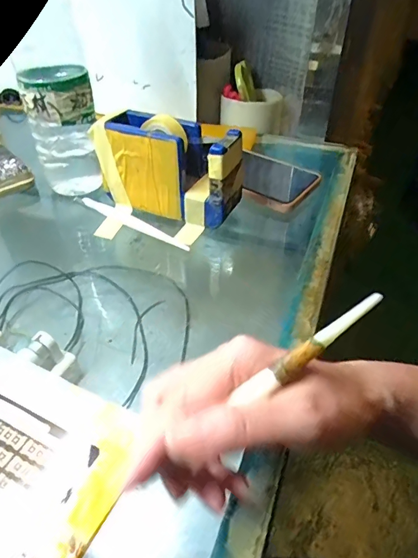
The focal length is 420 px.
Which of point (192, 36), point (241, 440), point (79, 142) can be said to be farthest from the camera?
point (192, 36)

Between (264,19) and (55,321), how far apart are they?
490 millimetres

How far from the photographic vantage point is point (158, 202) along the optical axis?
40.1 cm

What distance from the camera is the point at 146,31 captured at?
20.33 inches

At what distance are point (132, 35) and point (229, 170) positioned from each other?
0.298 meters

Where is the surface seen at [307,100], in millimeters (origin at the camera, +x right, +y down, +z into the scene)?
(129, -235, 552)

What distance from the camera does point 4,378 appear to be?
266 millimetres

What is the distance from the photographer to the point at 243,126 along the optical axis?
57.0cm

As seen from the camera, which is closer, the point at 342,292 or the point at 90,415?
the point at 90,415

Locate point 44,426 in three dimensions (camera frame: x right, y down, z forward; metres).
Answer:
(-0.093, 0.083, 0.237)

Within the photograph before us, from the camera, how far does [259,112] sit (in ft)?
1.793

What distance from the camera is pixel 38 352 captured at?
42.5cm

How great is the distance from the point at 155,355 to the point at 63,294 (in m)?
0.161

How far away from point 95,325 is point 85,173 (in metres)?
0.193

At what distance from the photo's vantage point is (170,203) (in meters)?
0.397

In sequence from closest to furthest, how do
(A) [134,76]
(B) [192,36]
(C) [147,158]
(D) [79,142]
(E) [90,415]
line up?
1. (E) [90,415]
2. (C) [147,158]
3. (D) [79,142]
4. (B) [192,36]
5. (A) [134,76]

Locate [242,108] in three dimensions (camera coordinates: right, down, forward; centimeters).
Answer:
(4.4, -22.6, 55.4)

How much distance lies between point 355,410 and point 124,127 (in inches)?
11.84

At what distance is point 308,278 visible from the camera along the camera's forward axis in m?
0.346

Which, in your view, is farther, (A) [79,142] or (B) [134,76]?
(B) [134,76]

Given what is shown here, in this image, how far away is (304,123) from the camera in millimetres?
577

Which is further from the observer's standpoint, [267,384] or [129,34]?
[129,34]

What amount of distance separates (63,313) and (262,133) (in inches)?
13.88
